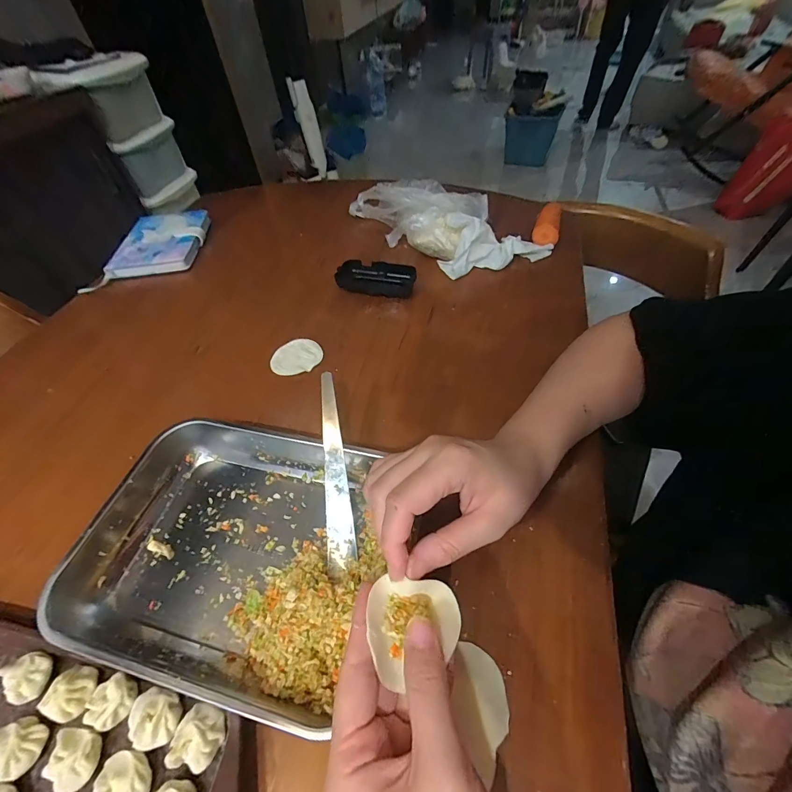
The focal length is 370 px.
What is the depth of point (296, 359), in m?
0.450
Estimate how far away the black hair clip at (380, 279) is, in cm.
53.0
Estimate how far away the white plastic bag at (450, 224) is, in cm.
56.2
